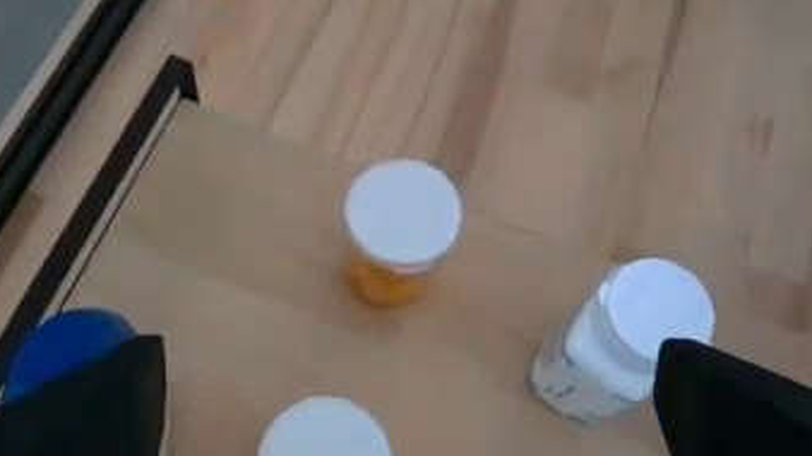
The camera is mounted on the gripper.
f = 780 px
Q: I'm aiming for the wide white bottle at (647, 308): left or right from here?
A: That's right.
Q: Ignoring left-right and up-down, how far ahead of the fingers along the gripper's pointing direction is the white cap at (327, 454)?
A: Close to 12.6 cm.
Q: If you want to line up with the white cap at (327, 454), is it a left or a right move?
A: Confirmed: left.
Q: Depth estimate for the wide white bottle at (647, 308), please.
A: The wide white bottle at (647, 308) sits about 28.1 cm away.
